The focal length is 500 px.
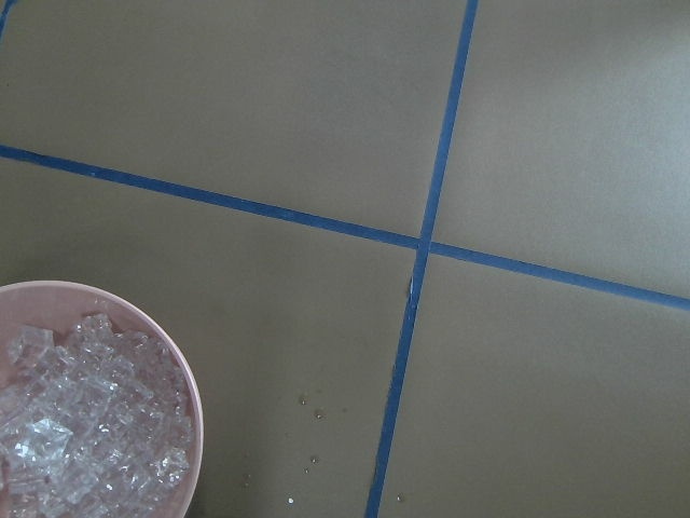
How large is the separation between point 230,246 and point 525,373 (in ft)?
0.910

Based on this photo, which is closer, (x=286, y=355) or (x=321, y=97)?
(x=286, y=355)

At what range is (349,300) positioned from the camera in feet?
1.402

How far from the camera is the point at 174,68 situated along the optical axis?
0.442 metres

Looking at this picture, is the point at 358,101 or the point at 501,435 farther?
the point at 358,101

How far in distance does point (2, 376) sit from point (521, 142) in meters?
0.466

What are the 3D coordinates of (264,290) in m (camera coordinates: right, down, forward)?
(-0.068, 0.029, 0.422)

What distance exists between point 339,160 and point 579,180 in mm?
223

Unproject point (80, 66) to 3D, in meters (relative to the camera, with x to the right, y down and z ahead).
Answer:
(-0.233, -0.168, 0.435)

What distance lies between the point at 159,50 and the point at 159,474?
0.353 m

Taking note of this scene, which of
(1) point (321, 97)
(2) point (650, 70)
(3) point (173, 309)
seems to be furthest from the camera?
(2) point (650, 70)

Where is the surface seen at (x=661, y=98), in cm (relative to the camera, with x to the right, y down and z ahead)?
(30.5, -15.3, 47.7)

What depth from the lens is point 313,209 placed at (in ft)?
1.428

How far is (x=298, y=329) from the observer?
420 mm

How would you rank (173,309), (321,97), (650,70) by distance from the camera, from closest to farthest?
(173,309), (321,97), (650,70)

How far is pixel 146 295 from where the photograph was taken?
1.362 ft

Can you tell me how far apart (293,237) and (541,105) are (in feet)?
0.865

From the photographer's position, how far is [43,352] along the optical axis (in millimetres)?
367

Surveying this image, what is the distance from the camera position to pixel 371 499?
40.7 cm

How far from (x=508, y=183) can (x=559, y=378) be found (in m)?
0.177

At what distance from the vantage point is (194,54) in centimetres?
44.5

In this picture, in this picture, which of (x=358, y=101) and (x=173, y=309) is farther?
(x=358, y=101)

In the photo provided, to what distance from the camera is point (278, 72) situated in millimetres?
450
